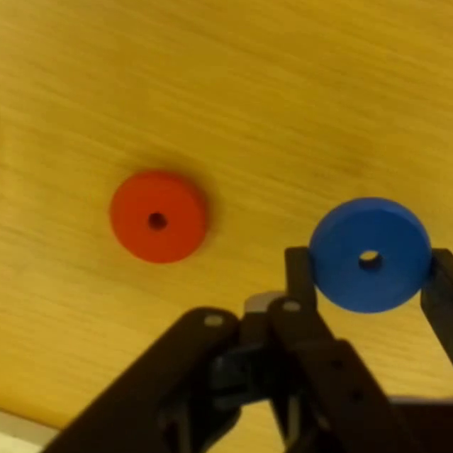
Prompt: Sweeping the orange circle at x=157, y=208 closer to the blue disc: fingers go on which side of the orange circle, left or right, in the camera view?
Options: right | left
Response: left

Prompt: For a person standing opposite the camera and facing it, which side of the blue disc is the orange circle on from their point of view, right or left?
Options: left | right
Response: right

